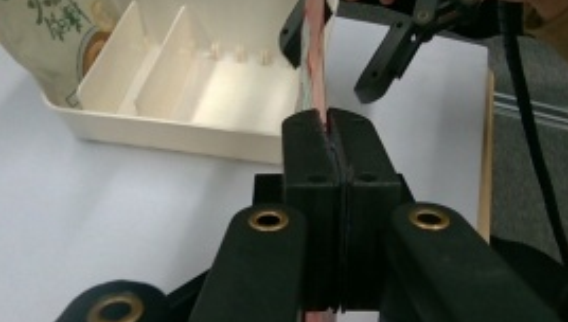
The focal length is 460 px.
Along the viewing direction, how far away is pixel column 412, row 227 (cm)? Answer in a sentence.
In this image, the depth of pixel column 412, row 227 is roughly 7.5 cm.

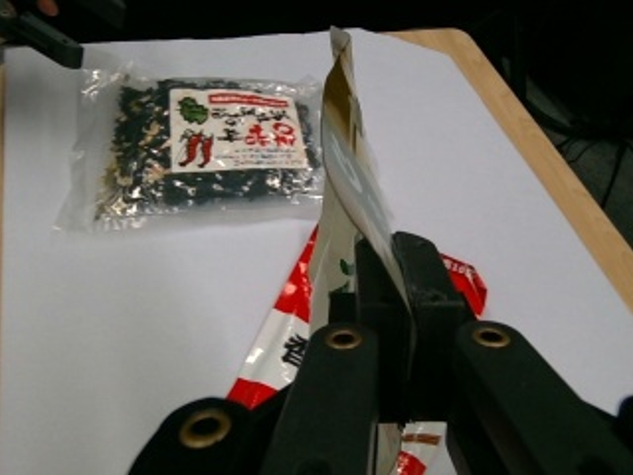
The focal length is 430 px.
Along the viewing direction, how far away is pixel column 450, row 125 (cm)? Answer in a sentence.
In this image, the depth of pixel column 450, row 125 is roughly 48.9 cm.

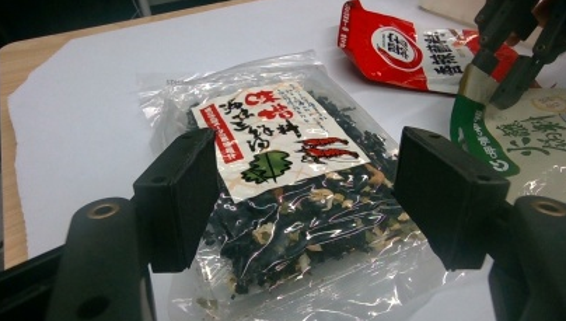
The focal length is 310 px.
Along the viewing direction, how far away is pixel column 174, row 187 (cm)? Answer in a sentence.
In this image, the depth of pixel column 174, row 187 is roughly 7.5 cm.

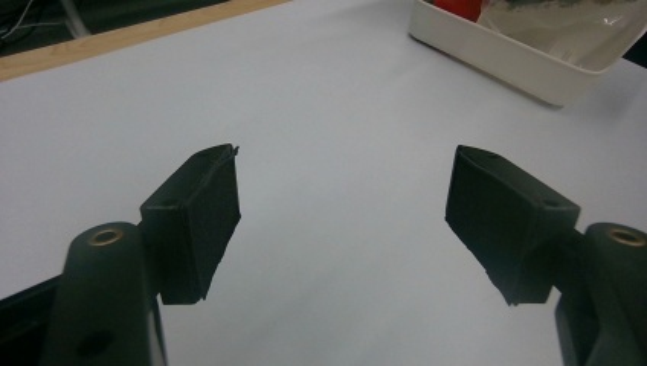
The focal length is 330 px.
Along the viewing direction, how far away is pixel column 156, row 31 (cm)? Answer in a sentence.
In this image, the depth of pixel column 156, row 31 is roughly 39.4 cm.

